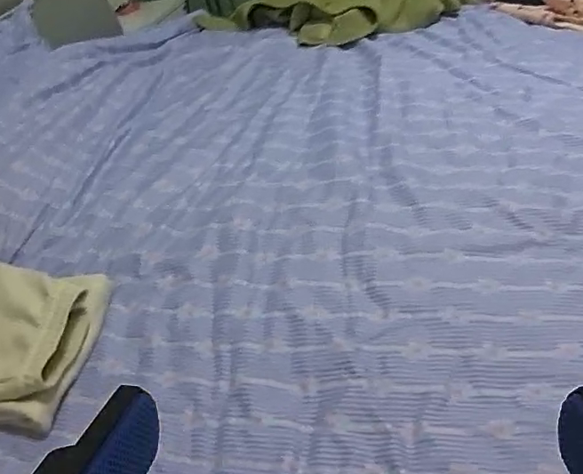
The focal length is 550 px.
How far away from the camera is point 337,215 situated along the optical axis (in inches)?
31.35

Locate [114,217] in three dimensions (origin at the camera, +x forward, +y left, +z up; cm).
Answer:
(88.5, 29.8, 3.2)

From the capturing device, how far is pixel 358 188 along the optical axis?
83.9 centimetres

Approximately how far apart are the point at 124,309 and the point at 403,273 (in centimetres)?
37.8

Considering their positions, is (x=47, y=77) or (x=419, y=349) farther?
(x=47, y=77)

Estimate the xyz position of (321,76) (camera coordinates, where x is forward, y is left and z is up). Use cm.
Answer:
(119.0, -6.2, 35.8)

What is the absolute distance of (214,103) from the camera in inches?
46.06

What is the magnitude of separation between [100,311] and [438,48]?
996mm

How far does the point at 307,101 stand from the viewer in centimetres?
109.2

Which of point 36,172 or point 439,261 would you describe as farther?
point 36,172

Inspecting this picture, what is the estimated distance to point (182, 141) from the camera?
3.446ft

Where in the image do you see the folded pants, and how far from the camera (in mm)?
[3,349], 627 mm

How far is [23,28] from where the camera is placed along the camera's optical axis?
1338 mm

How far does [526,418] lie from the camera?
502mm

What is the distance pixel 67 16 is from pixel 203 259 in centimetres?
127.4

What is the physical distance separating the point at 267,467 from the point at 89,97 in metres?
0.942

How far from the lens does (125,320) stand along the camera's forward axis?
2.335ft

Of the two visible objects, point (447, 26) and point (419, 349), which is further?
point (447, 26)
